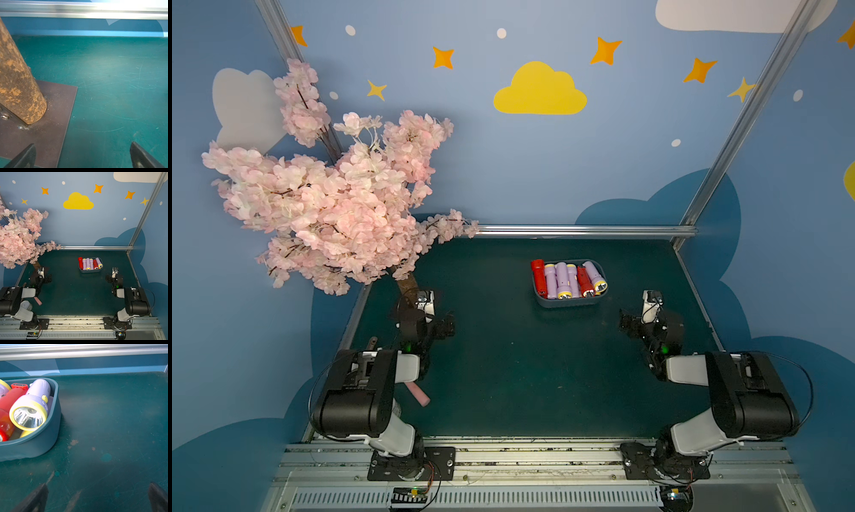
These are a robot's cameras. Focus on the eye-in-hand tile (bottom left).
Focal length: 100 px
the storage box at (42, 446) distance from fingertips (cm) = 12.1
